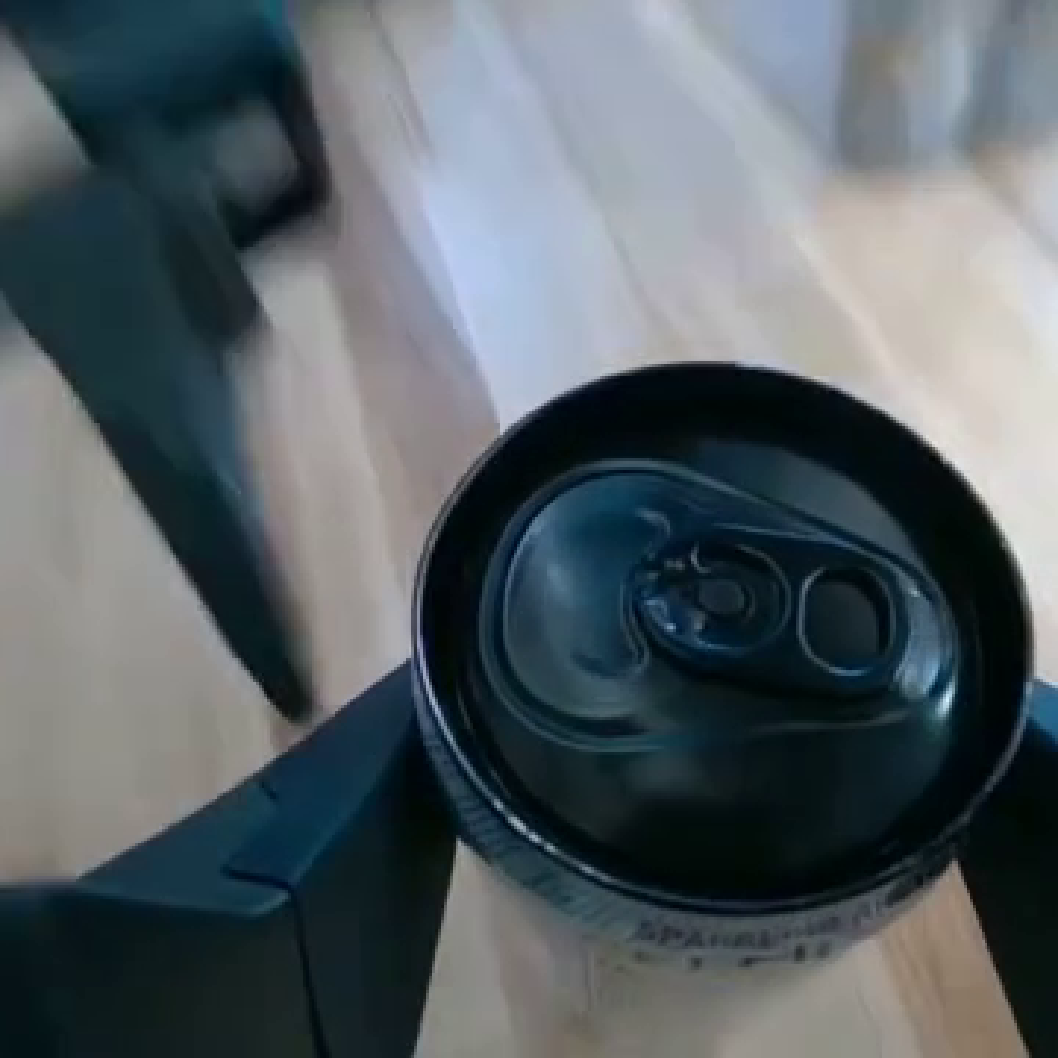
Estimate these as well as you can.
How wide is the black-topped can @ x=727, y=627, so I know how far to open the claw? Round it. 0.06 m
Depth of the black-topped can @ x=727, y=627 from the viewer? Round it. 0.09 m
